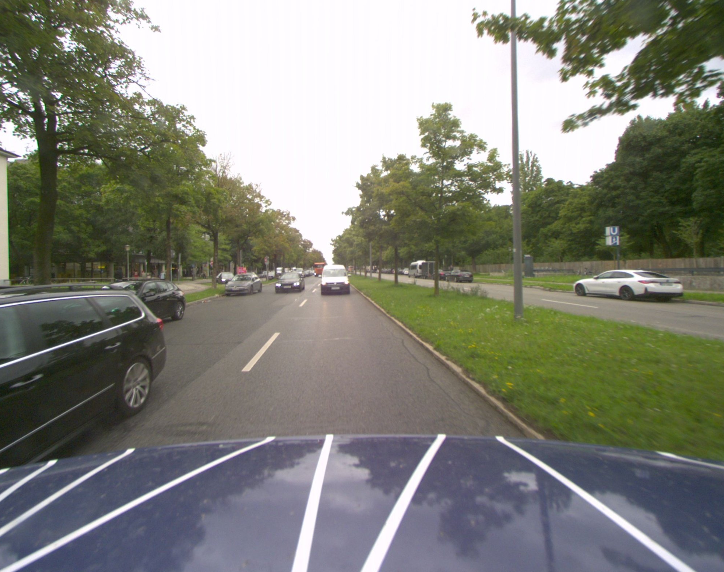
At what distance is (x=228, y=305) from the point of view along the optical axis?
16.1 m

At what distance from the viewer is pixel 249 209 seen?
22819mm

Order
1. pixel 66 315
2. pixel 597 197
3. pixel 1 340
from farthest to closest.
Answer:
pixel 597 197
pixel 66 315
pixel 1 340

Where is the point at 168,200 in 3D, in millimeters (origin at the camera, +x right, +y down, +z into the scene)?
(-9009, -3968, 14299)

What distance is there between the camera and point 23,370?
230 cm

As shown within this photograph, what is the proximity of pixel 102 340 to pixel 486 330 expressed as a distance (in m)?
6.40

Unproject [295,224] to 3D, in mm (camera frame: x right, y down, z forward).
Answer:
(-11595, -10417, 54519)

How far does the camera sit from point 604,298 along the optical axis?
64.1 feet

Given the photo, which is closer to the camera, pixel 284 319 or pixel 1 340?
pixel 1 340

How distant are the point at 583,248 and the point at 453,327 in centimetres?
5300

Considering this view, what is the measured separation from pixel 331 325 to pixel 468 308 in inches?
172

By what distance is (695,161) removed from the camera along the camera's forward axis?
35.2 m

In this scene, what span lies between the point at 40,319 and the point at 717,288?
25.8 meters

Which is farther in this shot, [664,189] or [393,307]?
[664,189]

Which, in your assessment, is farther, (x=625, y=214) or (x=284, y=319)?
(x=625, y=214)

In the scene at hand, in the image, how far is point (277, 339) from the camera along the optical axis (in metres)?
7.96

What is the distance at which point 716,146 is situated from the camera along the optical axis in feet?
125

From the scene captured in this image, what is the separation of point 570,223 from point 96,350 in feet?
195

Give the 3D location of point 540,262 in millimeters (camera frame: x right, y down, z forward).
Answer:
(28113, -3918, 56178)

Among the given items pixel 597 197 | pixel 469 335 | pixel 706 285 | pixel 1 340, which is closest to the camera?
pixel 1 340

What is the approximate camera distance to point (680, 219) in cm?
3888

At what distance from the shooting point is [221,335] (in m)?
8.58

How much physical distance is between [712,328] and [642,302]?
8440mm
